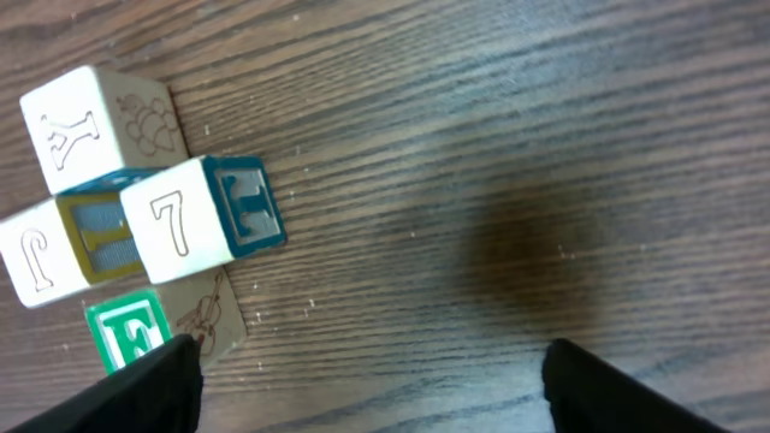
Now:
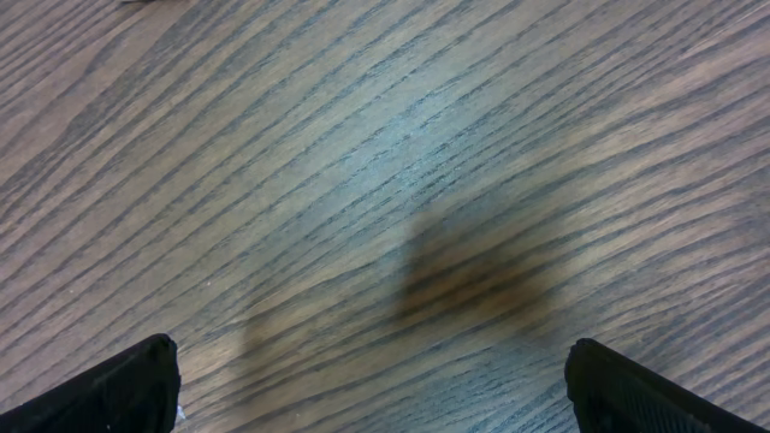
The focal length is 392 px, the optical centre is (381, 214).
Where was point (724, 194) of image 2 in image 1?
out of view
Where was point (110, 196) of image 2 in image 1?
out of view
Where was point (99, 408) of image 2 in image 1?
on the gripper
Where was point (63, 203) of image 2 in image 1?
out of view
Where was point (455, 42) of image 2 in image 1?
out of view
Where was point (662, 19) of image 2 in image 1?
out of view
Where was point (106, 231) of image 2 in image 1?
out of view
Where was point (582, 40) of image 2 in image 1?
out of view
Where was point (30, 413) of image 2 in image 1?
on the gripper
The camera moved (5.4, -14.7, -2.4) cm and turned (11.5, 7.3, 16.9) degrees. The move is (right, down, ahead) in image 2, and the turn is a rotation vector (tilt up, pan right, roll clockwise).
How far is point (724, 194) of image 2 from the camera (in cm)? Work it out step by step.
Same point in image 1: out of view, so can't triangulate
Depth ≈ 12.5 cm
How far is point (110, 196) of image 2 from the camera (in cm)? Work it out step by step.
Same point in image 1: out of view, so can't triangulate
Depth ≈ 15.2 cm
